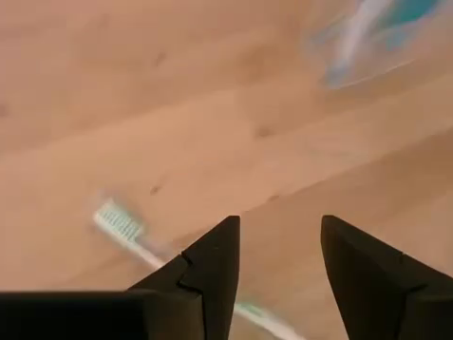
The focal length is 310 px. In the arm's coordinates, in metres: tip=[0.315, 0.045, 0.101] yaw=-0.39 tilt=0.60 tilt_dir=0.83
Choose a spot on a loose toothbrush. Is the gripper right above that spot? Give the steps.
Loose toothbrush: at (121, 226)
Where the gripper would land: (231, 231)
Offset right in the image ≈ -0.072 m
Offset up in the image ≈ 0.003 m
Image right, in the arm's axes = (cos(yaw), sin(yaw)) = (cos(-0.39), sin(-0.39)) = (0.925, -0.380)
Image up, in the arm's axes = (-sin(yaw), cos(yaw)) = (0.380, 0.925)
Move = offset right · image right + offset up · image up = -0.072 · (0.925, -0.380) + 0.003 · (0.380, 0.925) = (-0.065, 0.030) m
Goal = tip + move = (0.315, 0.045) + (-0.065, 0.030) = (0.250, 0.075) m
Length of the move = √((-0.065)² + 0.030²) = 0.072 m
Lined up (within 0.02 m)? 0.072 ≥ 0.02, so no
